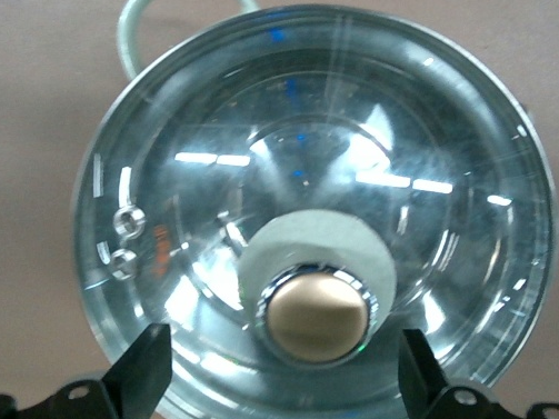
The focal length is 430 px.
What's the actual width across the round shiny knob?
That'd be about 35 mm.
